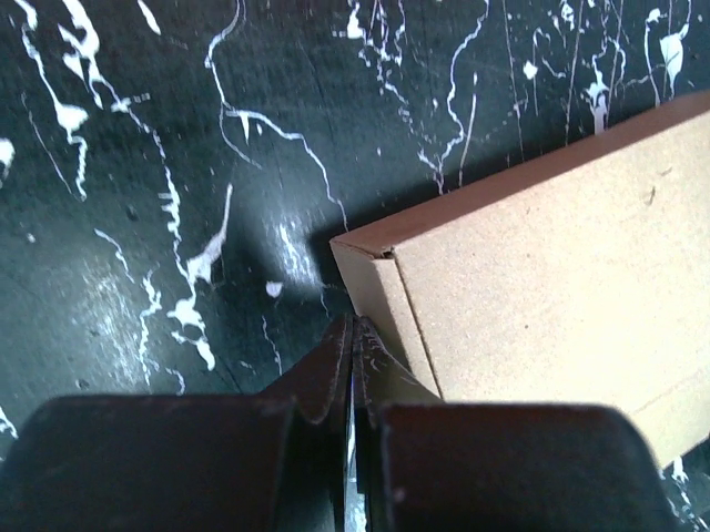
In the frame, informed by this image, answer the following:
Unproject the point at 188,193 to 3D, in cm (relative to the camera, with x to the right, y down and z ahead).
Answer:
(-5.6, -2.6, 14.3)

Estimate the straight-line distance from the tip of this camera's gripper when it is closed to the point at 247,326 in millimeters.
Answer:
38

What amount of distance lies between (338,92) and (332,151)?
2.1 centimetres

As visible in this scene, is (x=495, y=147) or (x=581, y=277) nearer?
(x=581, y=277)

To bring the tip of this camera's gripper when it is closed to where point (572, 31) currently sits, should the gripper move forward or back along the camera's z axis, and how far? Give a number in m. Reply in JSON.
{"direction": "forward", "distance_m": 0.031}

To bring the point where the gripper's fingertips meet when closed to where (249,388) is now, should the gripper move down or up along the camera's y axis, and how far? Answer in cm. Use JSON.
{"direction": "down", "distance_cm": 2.4}

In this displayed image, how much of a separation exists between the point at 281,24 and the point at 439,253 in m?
0.10

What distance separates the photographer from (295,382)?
0.281ft

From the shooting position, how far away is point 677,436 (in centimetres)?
16.3

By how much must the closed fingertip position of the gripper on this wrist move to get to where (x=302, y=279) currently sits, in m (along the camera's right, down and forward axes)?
(-0.018, -0.016, 0.010)

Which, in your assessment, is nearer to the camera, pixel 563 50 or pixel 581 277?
pixel 581 277

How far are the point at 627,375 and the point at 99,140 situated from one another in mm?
189

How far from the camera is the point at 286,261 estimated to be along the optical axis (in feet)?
0.51

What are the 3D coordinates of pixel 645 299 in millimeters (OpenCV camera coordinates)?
(97, 10, 144)

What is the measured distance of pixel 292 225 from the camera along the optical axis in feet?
0.51

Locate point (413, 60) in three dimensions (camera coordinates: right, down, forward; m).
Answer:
(0.021, -0.078, 0.161)

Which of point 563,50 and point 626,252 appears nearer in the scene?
point 626,252

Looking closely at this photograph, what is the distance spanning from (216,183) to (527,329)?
0.11 meters

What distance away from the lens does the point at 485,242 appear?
0.12 metres

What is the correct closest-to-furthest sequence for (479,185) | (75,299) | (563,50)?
(75,299)
(479,185)
(563,50)

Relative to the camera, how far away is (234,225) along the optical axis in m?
0.15

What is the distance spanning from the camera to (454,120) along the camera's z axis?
0.17 m

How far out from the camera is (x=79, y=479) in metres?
0.03

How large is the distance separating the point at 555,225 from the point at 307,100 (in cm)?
9.2

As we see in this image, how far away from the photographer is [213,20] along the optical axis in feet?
0.46

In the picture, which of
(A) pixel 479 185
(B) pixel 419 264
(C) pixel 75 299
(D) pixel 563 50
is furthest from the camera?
(D) pixel 563 50

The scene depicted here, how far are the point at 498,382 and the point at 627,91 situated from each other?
0.15 metres
